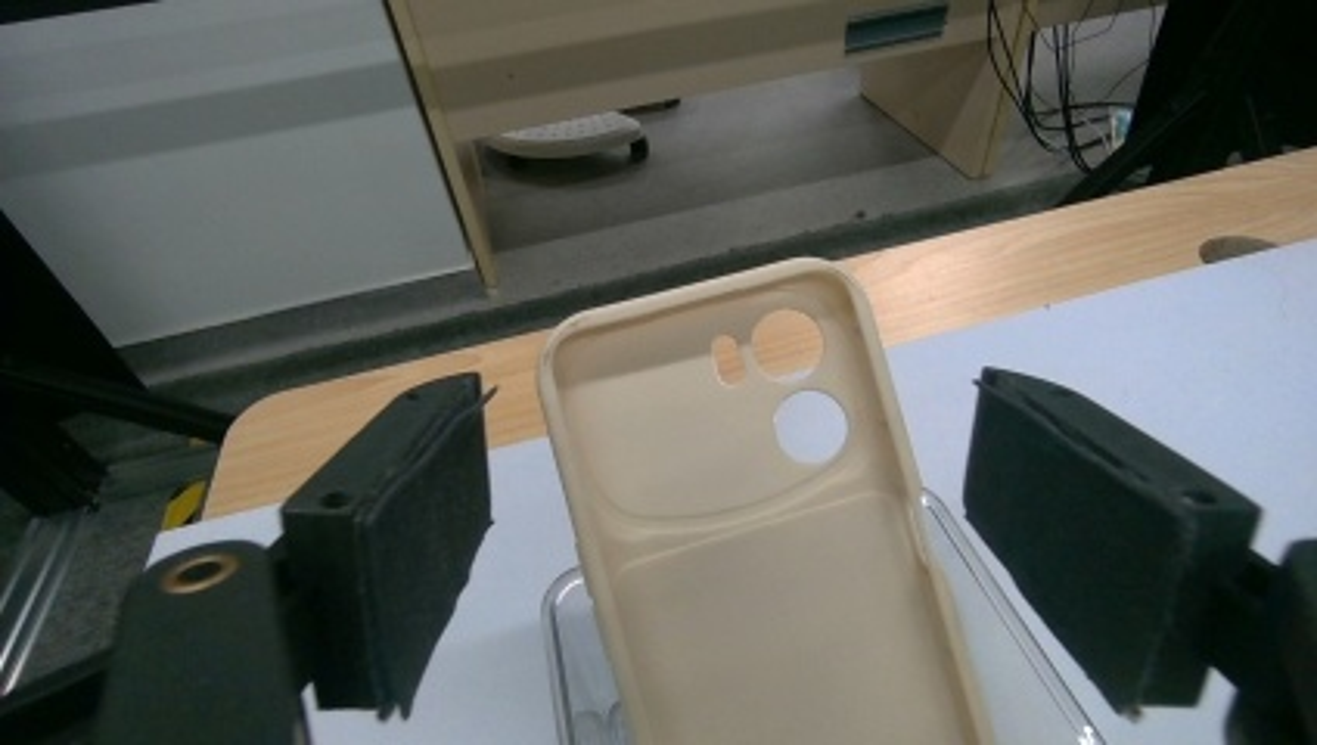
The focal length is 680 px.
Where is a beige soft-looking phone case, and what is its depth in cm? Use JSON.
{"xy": [774, 609], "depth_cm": 16.2}
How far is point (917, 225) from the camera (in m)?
1.470
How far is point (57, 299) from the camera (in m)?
1.010
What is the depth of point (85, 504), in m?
1.164
